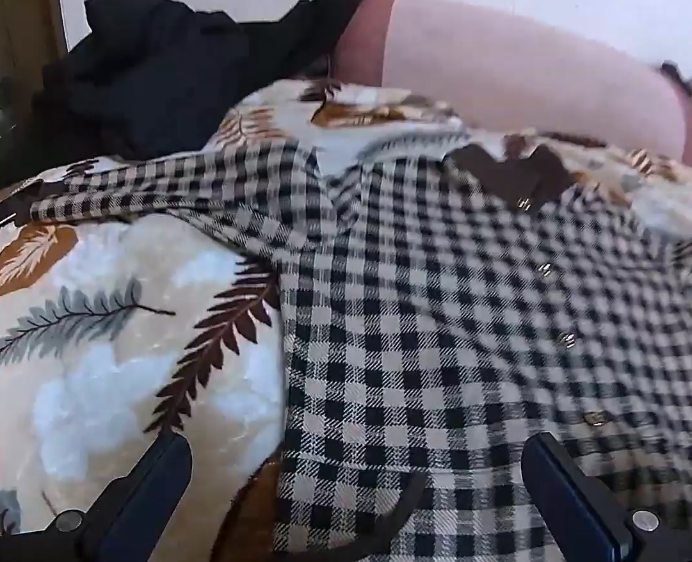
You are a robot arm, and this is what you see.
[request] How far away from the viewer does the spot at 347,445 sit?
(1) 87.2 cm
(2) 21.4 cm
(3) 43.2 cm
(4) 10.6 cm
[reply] 2
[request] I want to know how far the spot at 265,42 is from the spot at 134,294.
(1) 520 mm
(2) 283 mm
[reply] 1
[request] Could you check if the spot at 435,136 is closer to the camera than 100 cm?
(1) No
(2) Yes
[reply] 2
